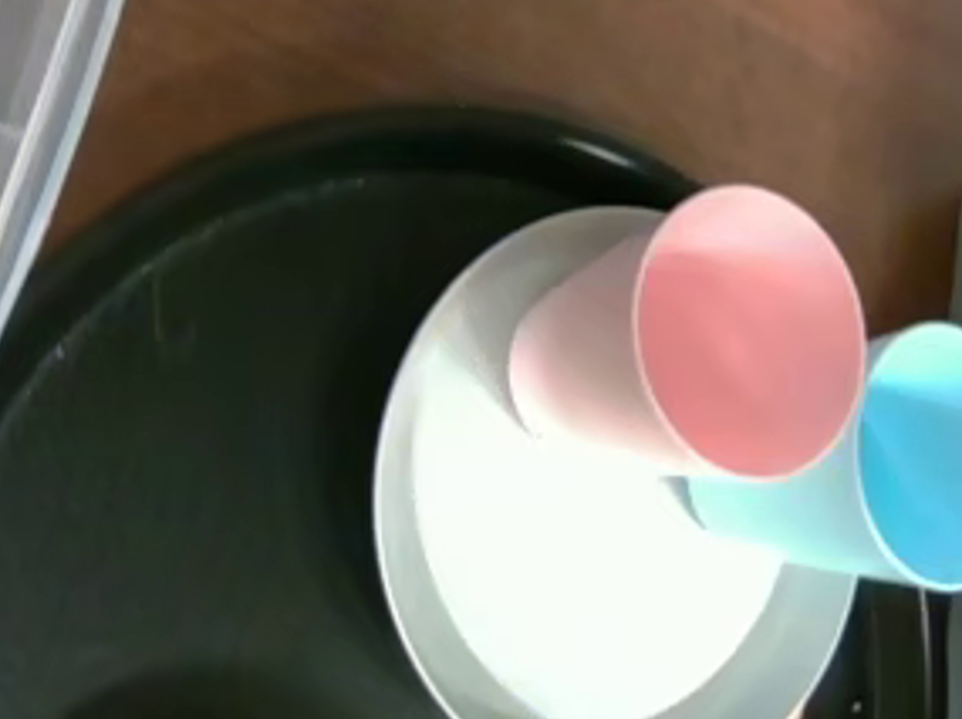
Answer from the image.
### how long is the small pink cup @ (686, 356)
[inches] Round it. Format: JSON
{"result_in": 4}

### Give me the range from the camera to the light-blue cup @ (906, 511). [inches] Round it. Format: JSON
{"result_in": 13}

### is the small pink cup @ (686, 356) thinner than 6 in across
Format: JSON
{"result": true}

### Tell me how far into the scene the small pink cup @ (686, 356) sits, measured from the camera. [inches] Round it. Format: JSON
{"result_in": 11}

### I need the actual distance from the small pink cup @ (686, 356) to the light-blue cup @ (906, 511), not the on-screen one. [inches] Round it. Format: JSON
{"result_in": 4}

